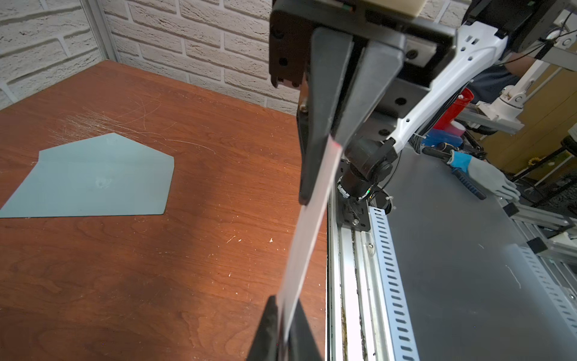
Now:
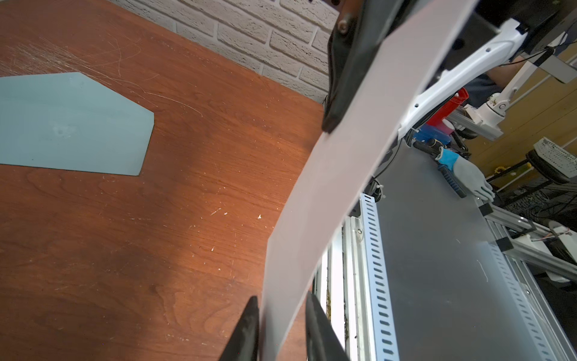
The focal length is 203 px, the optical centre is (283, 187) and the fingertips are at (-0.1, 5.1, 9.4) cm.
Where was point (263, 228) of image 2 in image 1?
[275, 251]
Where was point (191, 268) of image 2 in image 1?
[211, 294]
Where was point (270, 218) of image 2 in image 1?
[281, 241]
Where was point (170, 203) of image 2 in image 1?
[191, 235]
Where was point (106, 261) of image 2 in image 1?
[140, 293]
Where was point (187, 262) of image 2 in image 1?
[207, 289]
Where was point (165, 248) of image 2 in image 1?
[189, 277]
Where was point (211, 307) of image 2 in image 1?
[231, 330]
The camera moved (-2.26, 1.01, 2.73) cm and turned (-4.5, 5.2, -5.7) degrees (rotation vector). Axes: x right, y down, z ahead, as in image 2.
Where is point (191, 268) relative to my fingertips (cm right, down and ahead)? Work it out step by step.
In image 1: (211, 294)
Lens distortion: small
Without the rotation = (211, 294) rotated by (4.5, -5.2, 5.7) degrees = (183, 270)
Disparity in x = 183 − 191 = -8 px, too small to triangulate
Depth ≈ 26.7 cm
Right of the camera ≈ -12.1 cm
Down from the camera ≈ 9.8 cm
Offset = (right, down, depth) − fingertips = (-12.1, 9.8, 26.7) − (-0.1, 5.1, 9.4) = (-12.0, 4.7, 17.3) cm
Between the fingers? no
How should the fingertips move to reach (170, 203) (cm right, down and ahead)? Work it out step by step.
In image 1: (191, 235)
Lens distortion: small
Without the rotation = (191, 235) rotated by (4.5, -5.2, 5.7) degrees = (166, 210)
Disparity in y = 210 − 203 = 7 px, too small to triangulate
Depth ≈ 30.2 cm
Right of the camera ≈ -16.8 cm
Down from the camera ≈ 2.1 cm
Offset = (right, down, depth) − fingertips = (-16.8, 2.1, 30.2) − (-0.1, 5.1, 9.4) = (-16.7, -3.0, 20.8) cm
Between the fingers? no
